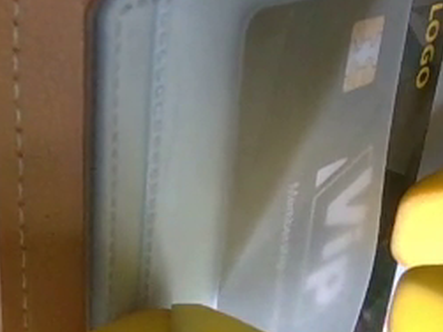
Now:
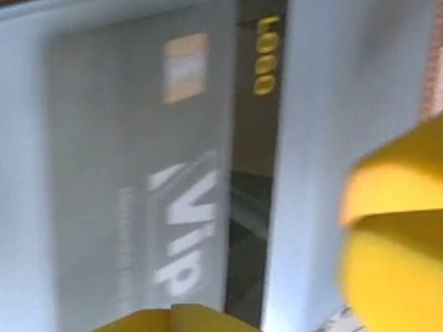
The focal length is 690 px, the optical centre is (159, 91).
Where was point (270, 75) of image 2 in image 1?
[427, 66]
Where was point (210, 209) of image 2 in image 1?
[362, 210]
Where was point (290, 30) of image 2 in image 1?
out of view
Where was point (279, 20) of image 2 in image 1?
out of view
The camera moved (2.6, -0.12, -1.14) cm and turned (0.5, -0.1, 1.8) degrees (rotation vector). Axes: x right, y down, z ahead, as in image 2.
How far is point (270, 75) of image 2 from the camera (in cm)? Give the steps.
Match in image 1: (427, 66)
Lens distortion: small
Without the rotation = (427, 66) rotated by (-0.5, 0.1, -1.8) degrees = (427, 64)
Shift in x = 427 − 270 = 157 px
Pixels from centre = 427 − 159 = 268 px
Depth = (focal length × move right − pixels from centre × move ahead) / shift = (690 × 2.6 − 268 × (-1.14)) / 157 = (1794 − (-305.52)) / 157 = 2099.52 / 157 = 13.4 cm
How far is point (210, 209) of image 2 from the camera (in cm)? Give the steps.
Match in image 1: (362, 210)
Lens distortion: small
Without the rotation = (362, 210) rotated by (-0.5, 0.1, -1.8) degrees = (367, 210)
Shift in x = 367 − 210 = 157 px
Pixels from centre = 367 − 159 = 208 px
Depth = (focal length × move right − pixels from centre × move ahead) / shift = (690 × 2.6 − 208 × (-1.14)) / 157 = (1794 − (-237.12)) / 157 = 2031.12 / 157 = 12.9 cm
